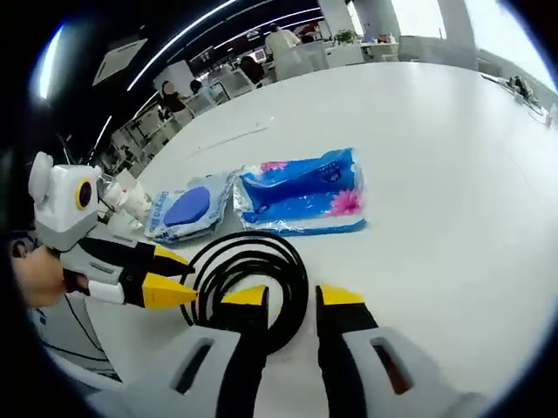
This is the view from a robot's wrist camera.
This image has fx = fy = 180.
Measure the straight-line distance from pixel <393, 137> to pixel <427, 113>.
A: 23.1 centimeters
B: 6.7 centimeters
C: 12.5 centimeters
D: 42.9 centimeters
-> C
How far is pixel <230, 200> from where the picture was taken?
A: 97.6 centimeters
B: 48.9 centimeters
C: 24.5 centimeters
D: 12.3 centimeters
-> C
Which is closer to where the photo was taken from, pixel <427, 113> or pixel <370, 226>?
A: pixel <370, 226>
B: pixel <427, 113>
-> A
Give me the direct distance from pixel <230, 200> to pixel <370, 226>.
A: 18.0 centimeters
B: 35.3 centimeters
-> A
